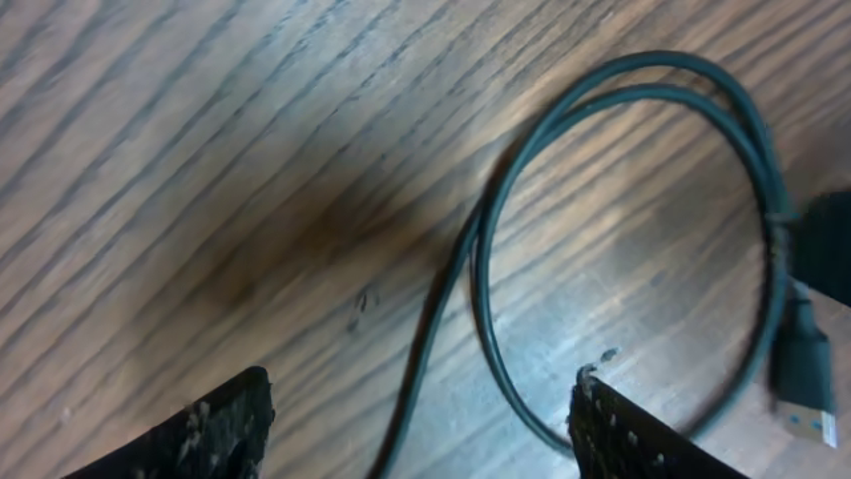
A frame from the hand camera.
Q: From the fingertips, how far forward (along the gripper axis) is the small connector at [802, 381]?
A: Approximately 38 millimetres.
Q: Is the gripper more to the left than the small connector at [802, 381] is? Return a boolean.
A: True
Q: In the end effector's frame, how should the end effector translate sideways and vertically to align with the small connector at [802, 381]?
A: Right by 127 millimetres / down by 34 millimetres.
